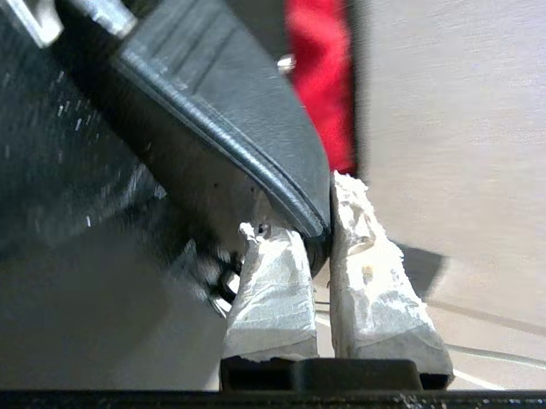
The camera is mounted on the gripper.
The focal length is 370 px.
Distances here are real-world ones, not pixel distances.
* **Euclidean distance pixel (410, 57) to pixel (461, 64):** 1 in
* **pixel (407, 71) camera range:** 8 in
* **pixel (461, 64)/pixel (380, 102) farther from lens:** Pixel (380, 102)
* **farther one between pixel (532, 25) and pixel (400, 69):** Pixel (400, 69)
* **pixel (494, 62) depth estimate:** 7 in
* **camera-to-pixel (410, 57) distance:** 8 in
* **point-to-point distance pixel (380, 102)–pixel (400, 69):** 1 in
